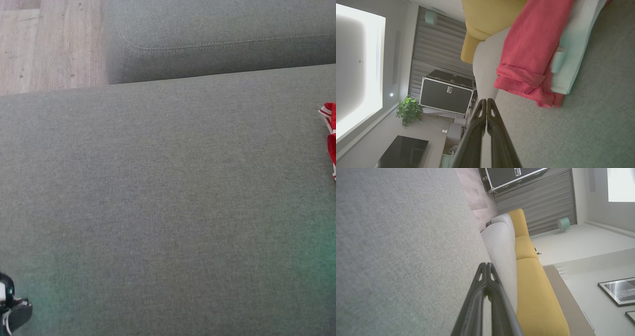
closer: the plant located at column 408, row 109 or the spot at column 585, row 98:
The spot at column 585, row 98.
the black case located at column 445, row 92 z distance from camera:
2.68 m.
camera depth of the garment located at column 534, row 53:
0.15 m.
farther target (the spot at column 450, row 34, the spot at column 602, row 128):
The spot at column 450, row 34.
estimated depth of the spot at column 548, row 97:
0.14 m.
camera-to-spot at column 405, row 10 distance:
2.79 m.
